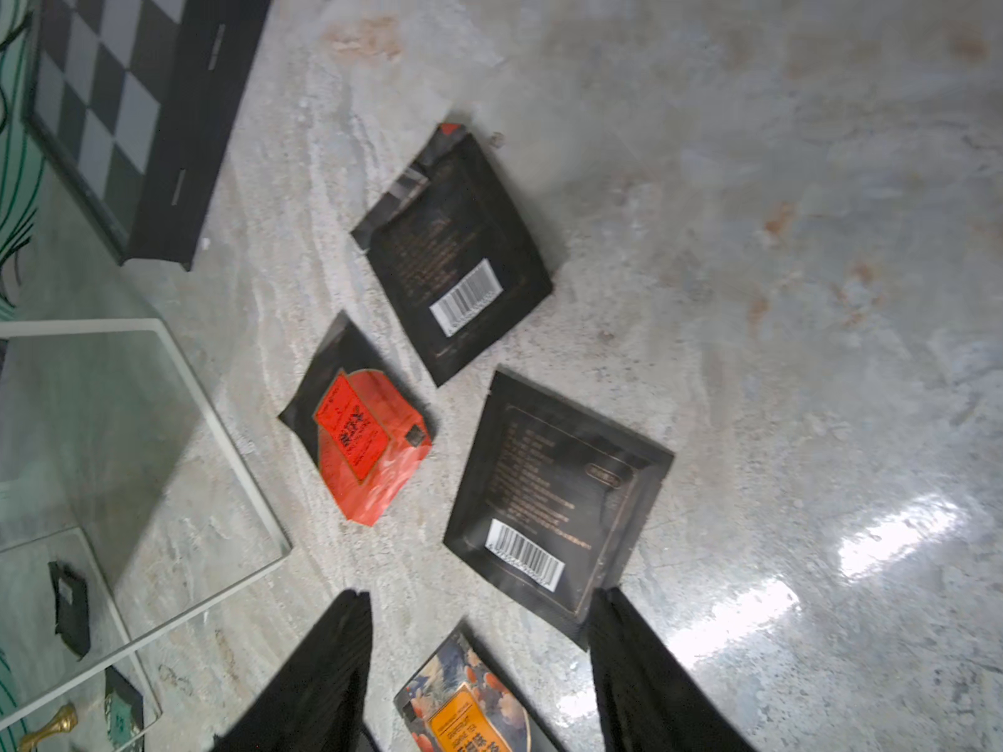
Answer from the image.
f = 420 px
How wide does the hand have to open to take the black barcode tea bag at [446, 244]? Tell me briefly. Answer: The black barcode tea bag at [446, 244] has a width of 7.3 cm.
